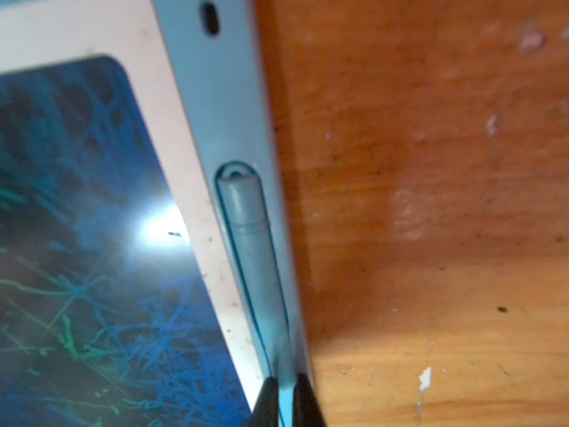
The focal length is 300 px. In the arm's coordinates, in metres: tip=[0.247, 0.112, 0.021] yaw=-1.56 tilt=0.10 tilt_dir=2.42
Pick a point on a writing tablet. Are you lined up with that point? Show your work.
Writing tablet: pixel (6, 39)
Where the gripper would land: (292, 378)
Offset right in the picture ~ -0.053 m
Offset up in the picture ~ 0.092 m
Picture right, in the arm's axes = (cos(yaw), sin(yaw)) = (cos(-1.56), sin(-1.56)) = (0.011, -1.000)
Picture up, in the arm's axes = (-sin(yaw), cos(yaw)) = (1.000, 0.011)
Move = offset right * picture right + offset up * picture up = -0.053 * (0.011, -1.000) + 0.092 * (1.000, 0.011) = (0.091, 0.054) m
New position = tip + move = (0.247, 0.112) + (0.091, 0.054) = (0.338, 0.166) m
Distance to move = sqrt(0.091**2 + 0.054**2) = 0.106 m
Lined up (within 0.02 m)? 0.106 >= 0.02, so no
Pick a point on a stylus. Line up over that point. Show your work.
Stylus: pixel (253, 247)
Where the gripper would land: (292, 378)
Offset right in the picture ~ -0.010 m
Offset up in the picture ~ 0.050 m
Picture right, in the arm's axes = (cos(yaw), sin(yaw)) = (cos(-1.56), sin(-1.56)) = (0.011, -1.000)
Picture up, in the arm's axes = (-sin(yaw), cos(yaw)) = (1.000, 0.011)
Move = offset right * picture right + offset up * picture up = -0.010 * (0.011, -1.000) + 0.050 * (1.000, 0.011) = (0.050, 0.011) m
New position = tip + move = (0.247, 0.112) + (0.050, 0.011) = (0.297, 0.123) m
Distance to move = sqrt(0.050**2 + 0.011**2) = 0.051 m
Lined up to begin with (within 0.02 m)? 0.051 >= 0.02, so no
